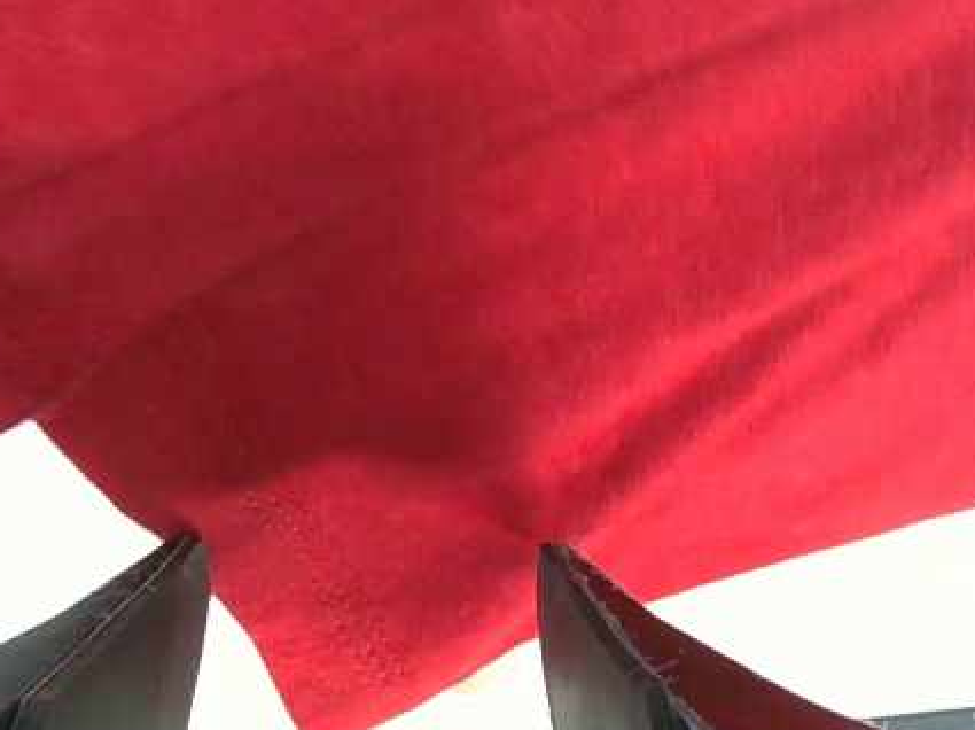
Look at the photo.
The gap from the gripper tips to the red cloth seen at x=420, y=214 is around 2 inches.
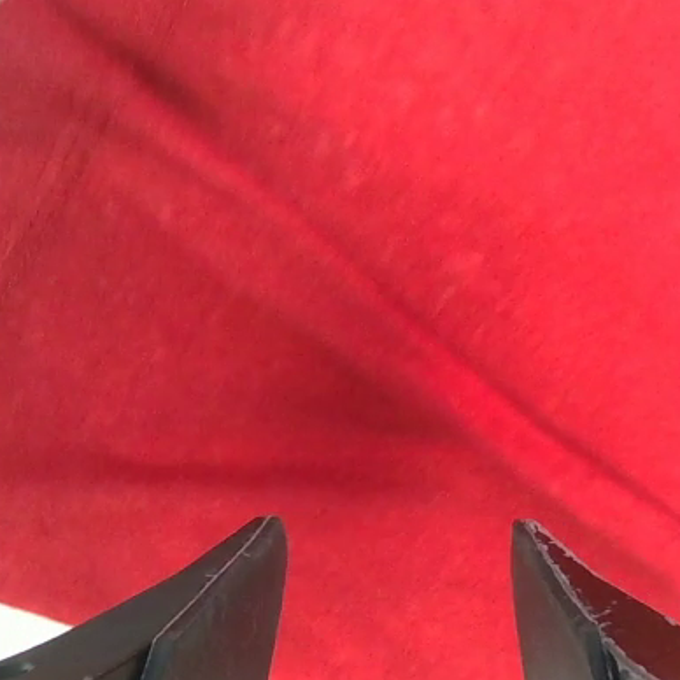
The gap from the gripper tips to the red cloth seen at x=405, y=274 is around 3 inches.
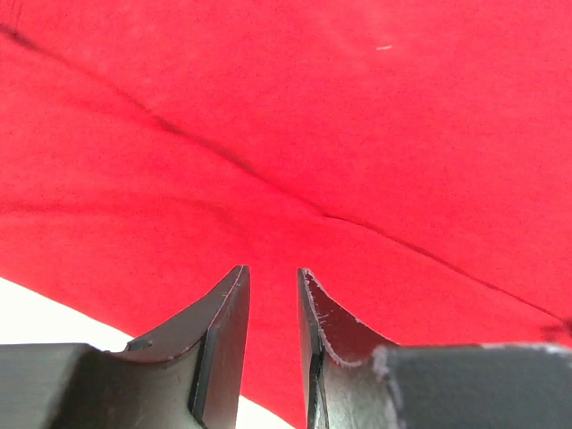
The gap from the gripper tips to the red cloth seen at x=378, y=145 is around 4 inches.
